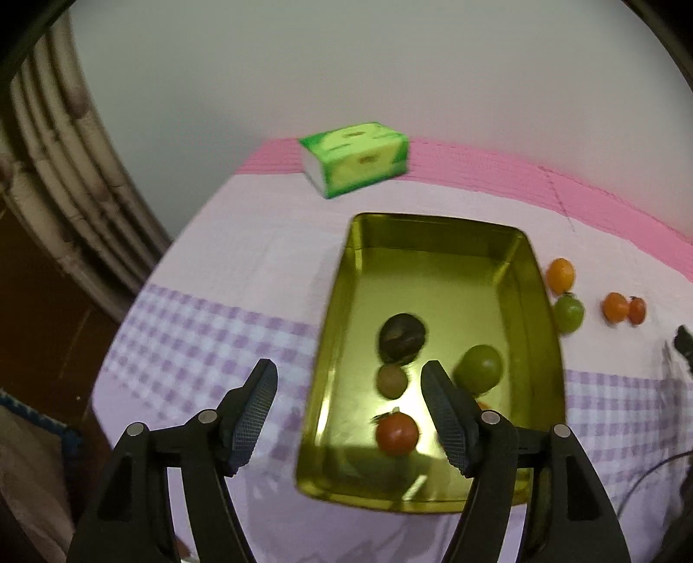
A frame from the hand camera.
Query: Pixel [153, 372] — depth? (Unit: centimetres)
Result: 21.8
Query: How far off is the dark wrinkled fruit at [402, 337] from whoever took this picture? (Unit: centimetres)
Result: 19.2
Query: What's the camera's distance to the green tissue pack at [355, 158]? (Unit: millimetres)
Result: 306
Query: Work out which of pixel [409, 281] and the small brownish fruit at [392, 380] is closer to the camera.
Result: small brownish fruit at [392, 380]
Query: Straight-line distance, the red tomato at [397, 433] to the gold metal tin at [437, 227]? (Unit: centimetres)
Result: 18.2
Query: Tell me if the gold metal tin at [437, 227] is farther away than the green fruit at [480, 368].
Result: Yep.
